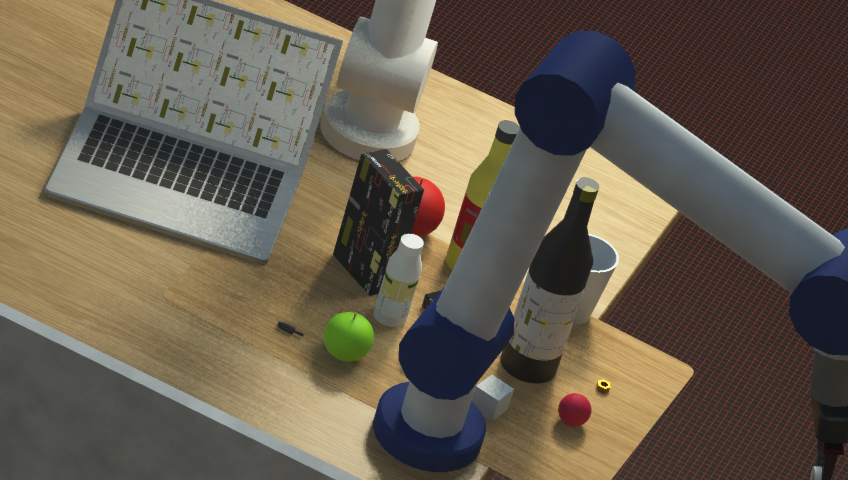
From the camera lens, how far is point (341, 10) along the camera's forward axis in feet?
22.67

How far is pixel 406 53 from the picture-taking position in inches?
199.86

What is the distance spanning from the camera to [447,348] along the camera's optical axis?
4564 mm

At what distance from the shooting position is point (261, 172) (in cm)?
505.3

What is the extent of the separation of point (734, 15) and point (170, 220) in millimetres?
2502

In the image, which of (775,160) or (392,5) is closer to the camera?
(392,5)

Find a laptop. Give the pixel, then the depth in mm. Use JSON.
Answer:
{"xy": [198, 123], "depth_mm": 5072}

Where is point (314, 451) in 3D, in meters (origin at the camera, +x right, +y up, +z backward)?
(-0.136, -0.263, -4.651)

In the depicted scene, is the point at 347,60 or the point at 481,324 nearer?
the point at 481,324

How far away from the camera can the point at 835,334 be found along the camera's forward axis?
4310mm

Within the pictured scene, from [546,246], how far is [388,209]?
226 millimetres

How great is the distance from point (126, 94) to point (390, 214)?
18.04 inches

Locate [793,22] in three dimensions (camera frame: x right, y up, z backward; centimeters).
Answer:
(71.5, 42.1, -724.3)

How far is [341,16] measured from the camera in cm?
689.4

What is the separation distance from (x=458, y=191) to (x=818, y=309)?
0.95 m

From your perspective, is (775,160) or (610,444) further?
(775,160)

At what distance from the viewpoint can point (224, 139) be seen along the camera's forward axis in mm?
5073

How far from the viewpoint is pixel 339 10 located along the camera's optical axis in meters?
6.91

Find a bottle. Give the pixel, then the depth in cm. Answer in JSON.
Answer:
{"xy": [552, 292], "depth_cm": 476.5}
